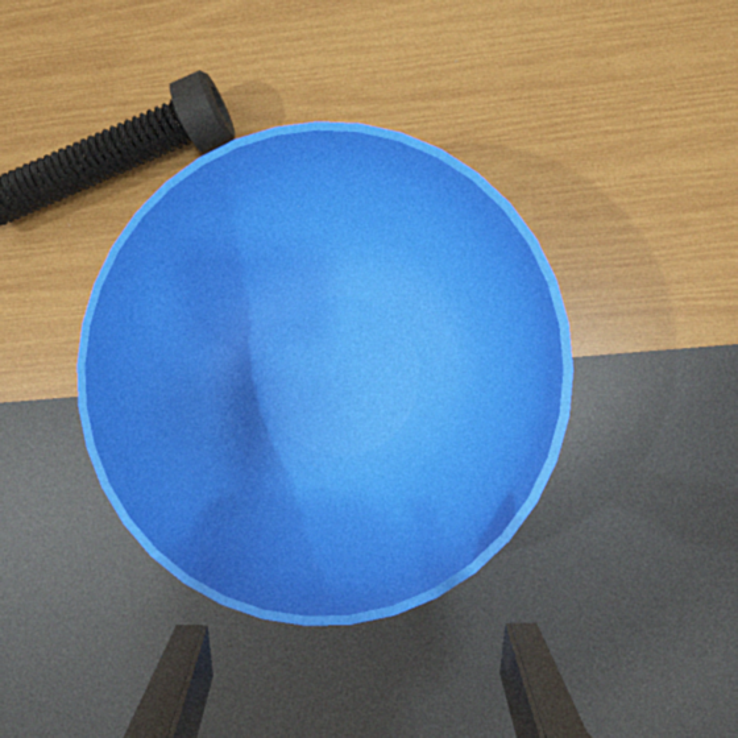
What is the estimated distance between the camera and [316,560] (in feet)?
0.757

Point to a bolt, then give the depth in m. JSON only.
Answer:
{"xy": [120, 148], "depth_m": 0.259}

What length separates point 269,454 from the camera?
0.260 metres

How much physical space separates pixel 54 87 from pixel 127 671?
27.5 centimetres

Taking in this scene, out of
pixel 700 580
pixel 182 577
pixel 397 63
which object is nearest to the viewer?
pixel 182 577

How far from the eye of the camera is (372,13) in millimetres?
272

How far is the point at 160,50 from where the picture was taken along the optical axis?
0.284 m

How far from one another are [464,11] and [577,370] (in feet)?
0.547

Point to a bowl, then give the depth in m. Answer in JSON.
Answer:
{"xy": [324, 373], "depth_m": 0.261}

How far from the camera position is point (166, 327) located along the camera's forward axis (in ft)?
0.810

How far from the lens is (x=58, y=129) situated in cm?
28.8

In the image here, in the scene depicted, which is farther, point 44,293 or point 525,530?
point 44,293

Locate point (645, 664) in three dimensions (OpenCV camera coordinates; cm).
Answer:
(11.1, 11.9, 24.1)

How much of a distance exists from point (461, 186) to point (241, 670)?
0.721 feet

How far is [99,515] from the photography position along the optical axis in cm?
27.4

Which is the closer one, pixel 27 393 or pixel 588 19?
pixel 588 19

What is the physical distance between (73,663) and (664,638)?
255 mm

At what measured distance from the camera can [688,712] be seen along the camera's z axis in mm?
238

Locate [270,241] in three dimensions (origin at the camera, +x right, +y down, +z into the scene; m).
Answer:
(-0.041, -0.054, 0.253)
